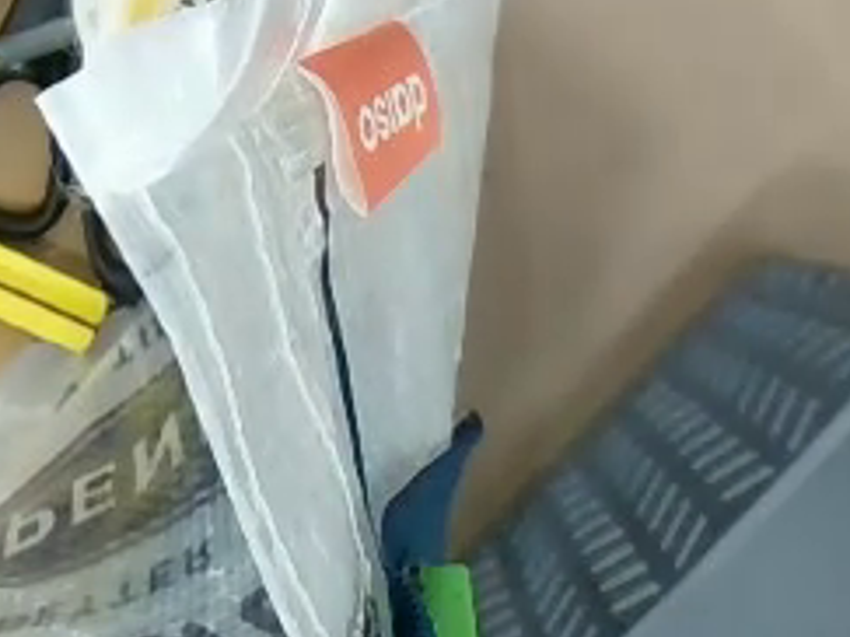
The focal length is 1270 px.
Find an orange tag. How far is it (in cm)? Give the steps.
Pixel: (376, 78)
Opposite edges: (357, 36), (401, 183)
Apparent span = sqrt((401 - 357)^2 + (183 - 36)^2) = 153 px
Actual span ≈ 1.4 cm
Distance = focal length * actual span / apparent span = 1270 * 1.4 / 153 = 11.6 cm
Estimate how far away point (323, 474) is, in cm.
11.1
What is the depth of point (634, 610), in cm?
25.2
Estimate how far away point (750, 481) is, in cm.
25.1
